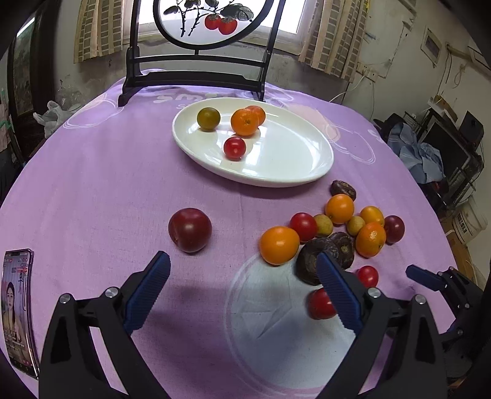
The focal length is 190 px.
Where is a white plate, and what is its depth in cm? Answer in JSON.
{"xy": [288, 153], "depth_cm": 29.5}
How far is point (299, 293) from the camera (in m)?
0.16
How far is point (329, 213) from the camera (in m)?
0.22
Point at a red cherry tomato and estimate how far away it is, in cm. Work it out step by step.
Pixel: (234, 147)
Endpoints: (234, 136), (234, 160)
Apparent size = 160 − 136 = 24 px
Real size ≈ 3.2 cm
Distance = focal length × real size / apparent size = 190 × 3.2 / 24 = 25.3 cm
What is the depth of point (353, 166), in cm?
32.1
